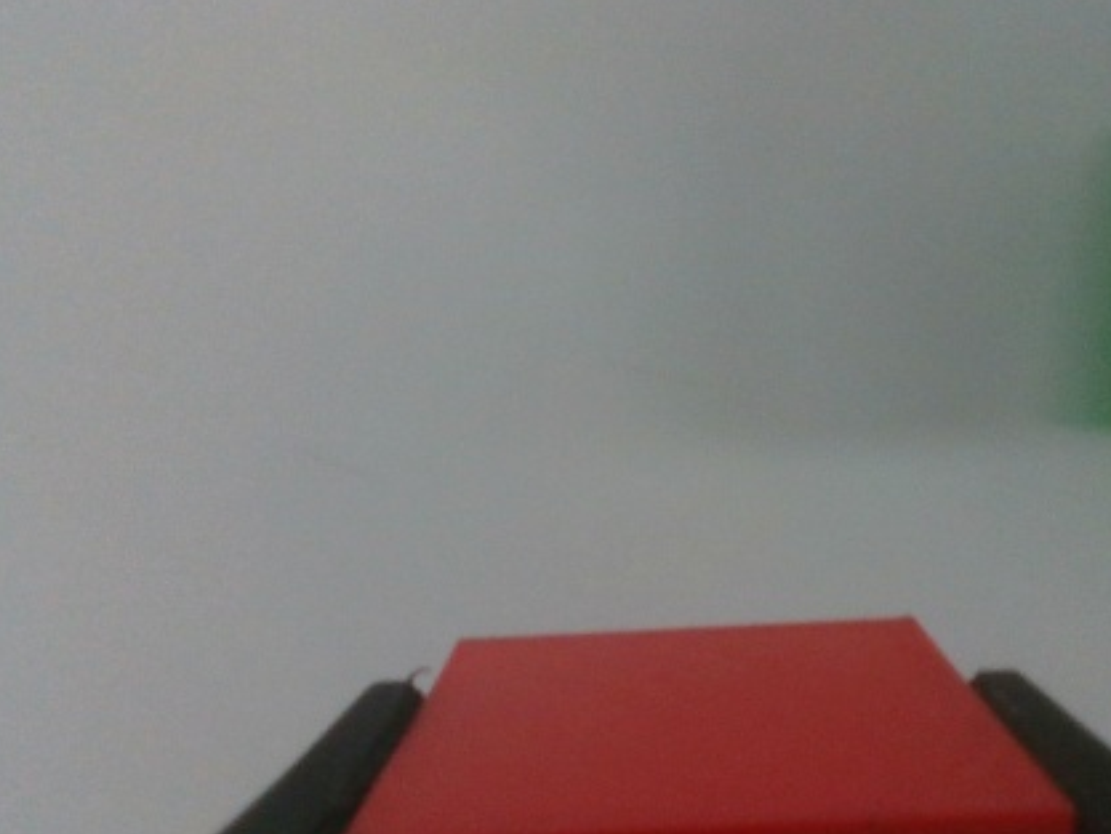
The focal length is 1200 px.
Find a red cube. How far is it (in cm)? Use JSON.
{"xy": [736, 784], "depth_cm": 9.8}
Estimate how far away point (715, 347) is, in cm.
20.8
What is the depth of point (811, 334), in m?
0.208
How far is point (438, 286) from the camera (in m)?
0.204
